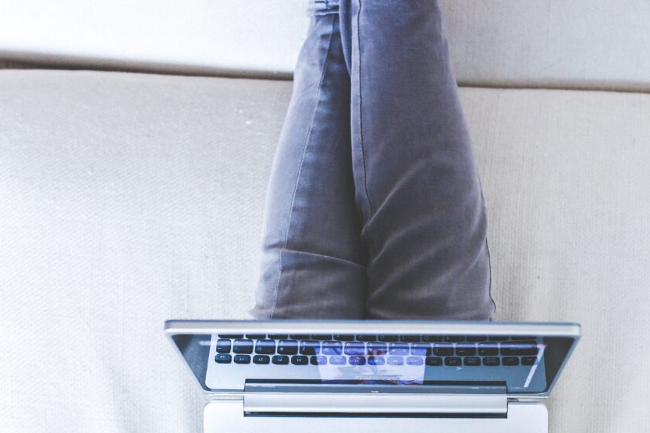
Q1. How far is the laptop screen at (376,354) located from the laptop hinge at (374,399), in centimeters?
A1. About 5.2 centimeters.

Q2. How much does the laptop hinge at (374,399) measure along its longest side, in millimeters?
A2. About 210 millimeters.

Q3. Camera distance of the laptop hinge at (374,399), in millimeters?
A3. About 645 millimeters.

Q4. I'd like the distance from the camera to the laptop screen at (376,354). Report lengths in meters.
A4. About 0.612 meters.

